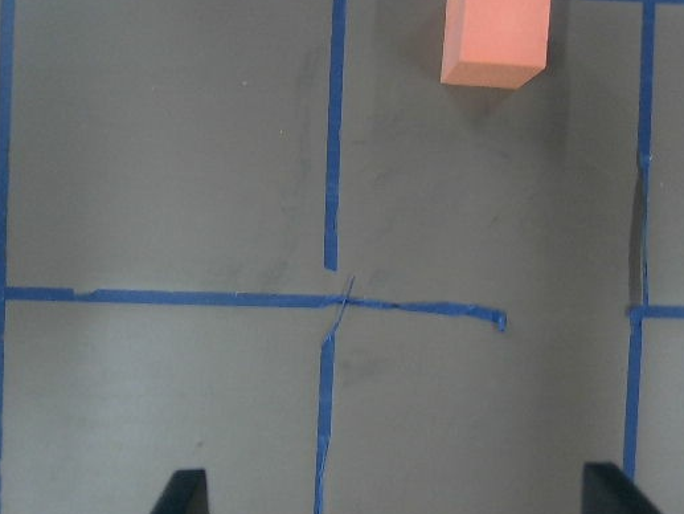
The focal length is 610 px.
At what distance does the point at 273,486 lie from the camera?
1.521 ft

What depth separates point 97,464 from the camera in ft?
1.50

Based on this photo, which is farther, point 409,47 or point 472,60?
point 409,47

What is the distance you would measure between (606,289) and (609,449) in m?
0.12

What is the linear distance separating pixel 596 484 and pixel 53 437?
428mm

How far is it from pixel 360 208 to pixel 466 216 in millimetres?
80

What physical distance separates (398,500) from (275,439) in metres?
0.10

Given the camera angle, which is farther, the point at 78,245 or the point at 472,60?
the point at 78,245

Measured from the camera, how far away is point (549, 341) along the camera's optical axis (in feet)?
1.54

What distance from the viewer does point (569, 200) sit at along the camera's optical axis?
18.40 inches

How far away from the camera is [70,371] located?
0.46 metres

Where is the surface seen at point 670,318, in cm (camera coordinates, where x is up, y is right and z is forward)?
(-4.7, 25.3, 47.2)

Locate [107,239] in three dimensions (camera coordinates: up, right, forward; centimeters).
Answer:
(1.3, -17.3, 45.4)

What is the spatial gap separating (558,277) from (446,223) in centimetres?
9.6

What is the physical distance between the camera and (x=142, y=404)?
458mm

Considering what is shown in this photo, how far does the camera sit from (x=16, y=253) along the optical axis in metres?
0.45

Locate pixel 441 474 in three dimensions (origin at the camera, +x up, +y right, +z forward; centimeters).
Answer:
(-16.6, 7.6, 46.8)

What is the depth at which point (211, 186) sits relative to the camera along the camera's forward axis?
45.6 centimetres

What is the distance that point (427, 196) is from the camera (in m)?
0.46

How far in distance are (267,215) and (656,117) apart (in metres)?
0.31

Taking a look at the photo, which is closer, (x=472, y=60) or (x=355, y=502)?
(x=472, y=60)
